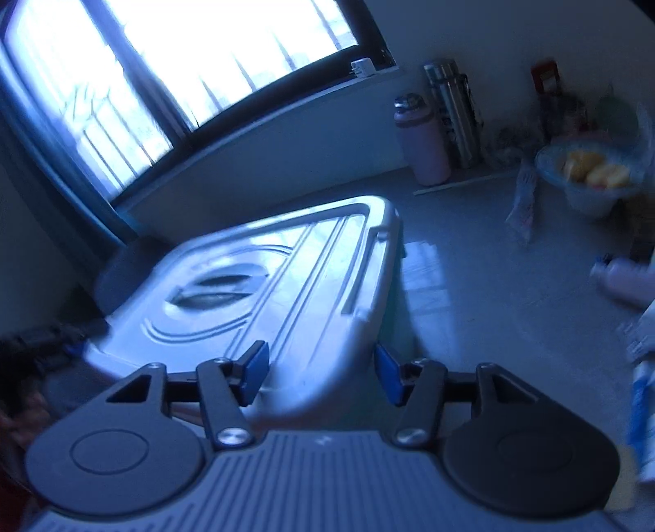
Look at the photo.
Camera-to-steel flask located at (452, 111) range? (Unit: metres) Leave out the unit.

0.496

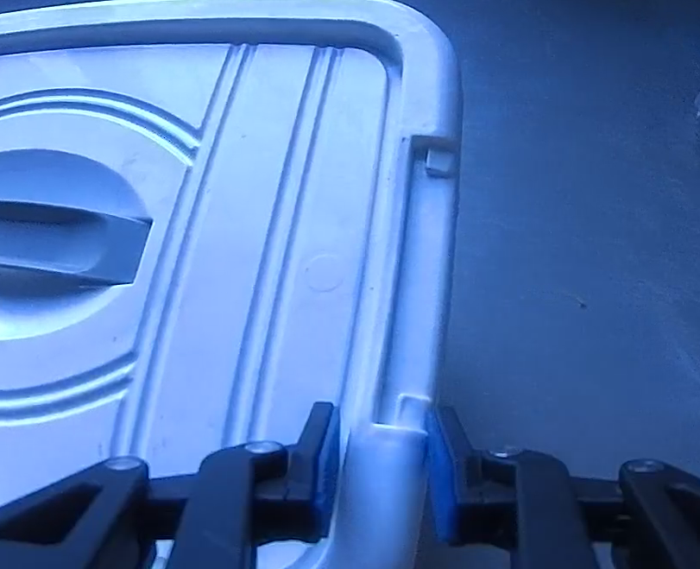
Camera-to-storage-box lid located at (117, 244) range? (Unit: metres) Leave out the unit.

0.180

